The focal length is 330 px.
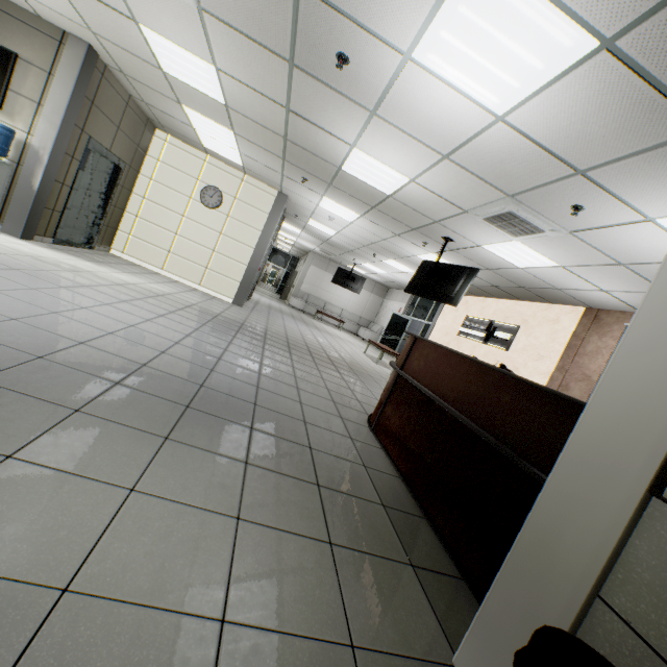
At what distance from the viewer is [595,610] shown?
3.41ft

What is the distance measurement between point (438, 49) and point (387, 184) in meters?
2.91

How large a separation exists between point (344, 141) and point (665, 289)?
4.51 meters

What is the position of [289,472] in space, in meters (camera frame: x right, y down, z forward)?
(-0.29, 0.92, 2.21)

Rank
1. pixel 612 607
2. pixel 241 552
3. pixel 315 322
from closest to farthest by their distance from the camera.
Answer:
1. pixel 612 607
2. pixel 241 552
3. pixel 315 322

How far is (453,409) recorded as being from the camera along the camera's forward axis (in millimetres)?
2586

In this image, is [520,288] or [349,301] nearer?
[520,288]

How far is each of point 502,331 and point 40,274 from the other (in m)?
9.76

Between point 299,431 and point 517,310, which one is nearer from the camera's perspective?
point 299,431

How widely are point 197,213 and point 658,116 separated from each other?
28.9ft

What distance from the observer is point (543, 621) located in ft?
3.71

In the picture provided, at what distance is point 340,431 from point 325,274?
16.2 meters

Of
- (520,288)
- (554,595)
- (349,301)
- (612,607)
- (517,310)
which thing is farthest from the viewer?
(349,301)

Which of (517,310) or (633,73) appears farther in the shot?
(517,310)

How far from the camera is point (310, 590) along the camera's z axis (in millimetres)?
1406

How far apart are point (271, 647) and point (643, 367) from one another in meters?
1.59

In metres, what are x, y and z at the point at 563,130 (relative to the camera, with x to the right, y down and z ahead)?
(1.97, -1.74, 2.86)

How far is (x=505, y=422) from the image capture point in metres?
2.09

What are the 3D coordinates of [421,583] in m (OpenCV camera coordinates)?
(0.46, 1.30, 1.74)

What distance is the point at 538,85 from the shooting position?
255cm

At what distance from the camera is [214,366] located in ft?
11.8

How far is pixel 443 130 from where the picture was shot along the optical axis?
3551 millimetres

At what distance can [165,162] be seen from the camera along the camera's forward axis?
8.41 m
